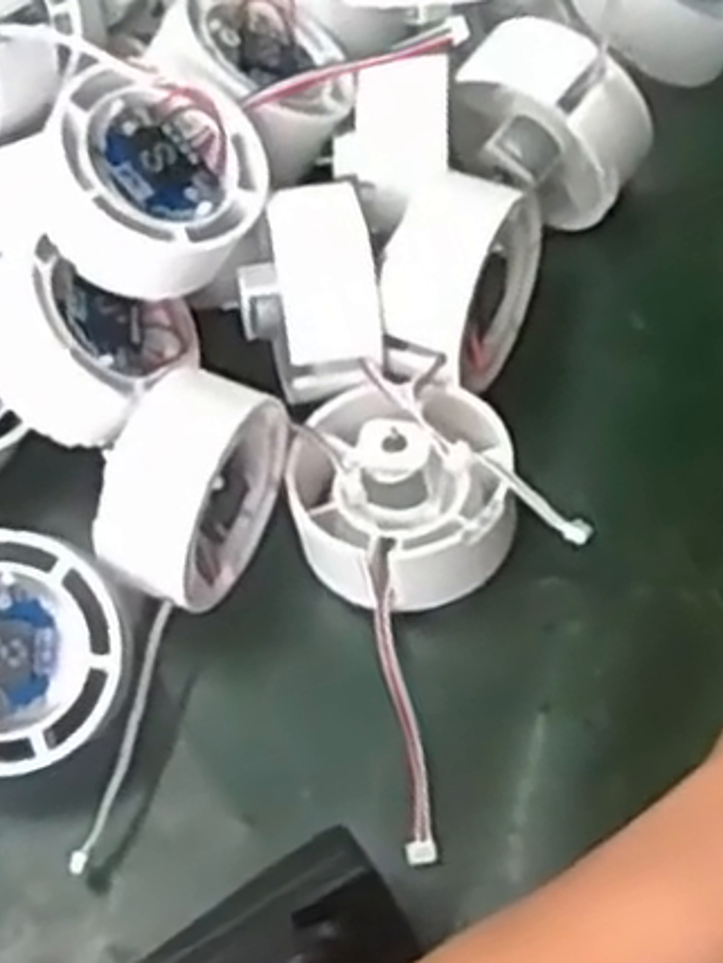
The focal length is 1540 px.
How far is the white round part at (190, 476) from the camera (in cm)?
36.7
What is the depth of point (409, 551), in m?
0.344
